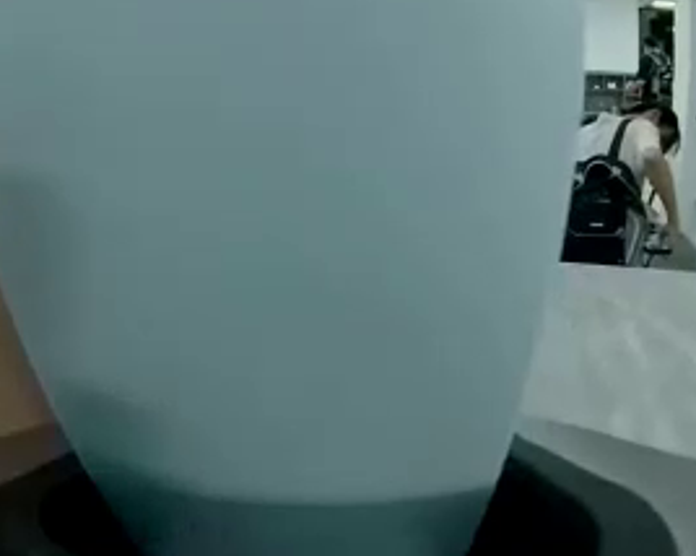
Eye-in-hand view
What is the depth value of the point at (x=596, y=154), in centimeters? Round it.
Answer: 130
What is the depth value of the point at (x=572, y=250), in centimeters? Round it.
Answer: 140
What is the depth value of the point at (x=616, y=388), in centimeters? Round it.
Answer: 29
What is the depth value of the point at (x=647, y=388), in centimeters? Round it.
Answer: 28
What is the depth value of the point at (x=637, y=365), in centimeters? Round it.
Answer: 30
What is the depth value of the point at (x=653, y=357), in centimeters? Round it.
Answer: 31
